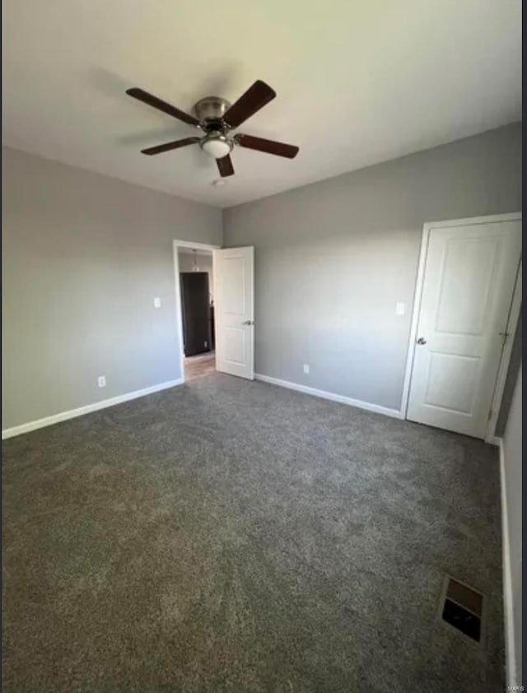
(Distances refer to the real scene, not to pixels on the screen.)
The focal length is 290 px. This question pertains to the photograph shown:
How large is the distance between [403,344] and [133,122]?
310 centimetres

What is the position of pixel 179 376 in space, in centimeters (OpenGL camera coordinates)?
(-123, -44, -431)

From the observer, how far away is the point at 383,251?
3100 millimetres

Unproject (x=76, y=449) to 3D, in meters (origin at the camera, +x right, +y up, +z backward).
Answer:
(-1.68, -0.92, -2.63)

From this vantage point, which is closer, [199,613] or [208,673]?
[208,673]

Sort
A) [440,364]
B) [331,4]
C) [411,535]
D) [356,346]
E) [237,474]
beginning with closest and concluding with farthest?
[331,4]
[411,535]
[237,474]
[440,364]
[356,346]

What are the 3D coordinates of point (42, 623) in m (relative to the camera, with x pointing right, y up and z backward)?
(-0.97, -1.21, -1.28)

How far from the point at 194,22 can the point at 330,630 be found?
9.44 feet

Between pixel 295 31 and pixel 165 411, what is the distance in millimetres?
3302

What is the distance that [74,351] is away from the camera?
3.20 meters

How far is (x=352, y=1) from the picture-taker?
1318 millimetres

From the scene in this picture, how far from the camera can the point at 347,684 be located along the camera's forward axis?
110 cm

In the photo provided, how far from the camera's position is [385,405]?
3314 mm

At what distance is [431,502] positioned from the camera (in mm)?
2004

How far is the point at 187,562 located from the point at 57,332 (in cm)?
263

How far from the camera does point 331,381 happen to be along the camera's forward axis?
375 cm

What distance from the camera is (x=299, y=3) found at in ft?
4.36

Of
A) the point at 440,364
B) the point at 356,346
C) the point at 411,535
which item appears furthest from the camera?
the point at 356,346

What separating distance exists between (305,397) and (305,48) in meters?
3.23

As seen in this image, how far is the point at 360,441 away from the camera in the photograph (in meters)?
2.79

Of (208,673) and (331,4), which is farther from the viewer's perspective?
(331,4)

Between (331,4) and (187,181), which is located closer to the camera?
(331,4)

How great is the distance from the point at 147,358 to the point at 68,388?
0.97 meters
